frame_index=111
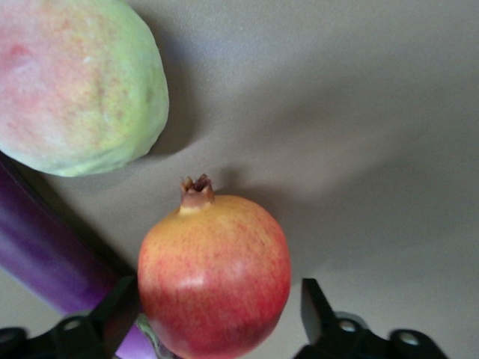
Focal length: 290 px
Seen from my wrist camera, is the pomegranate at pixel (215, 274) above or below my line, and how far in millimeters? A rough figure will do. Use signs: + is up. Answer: 30
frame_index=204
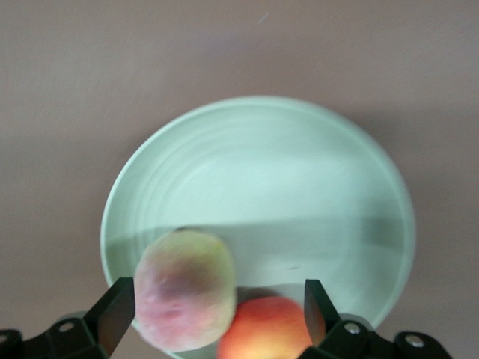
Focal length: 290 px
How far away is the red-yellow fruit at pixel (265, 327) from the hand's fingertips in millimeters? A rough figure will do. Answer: 61
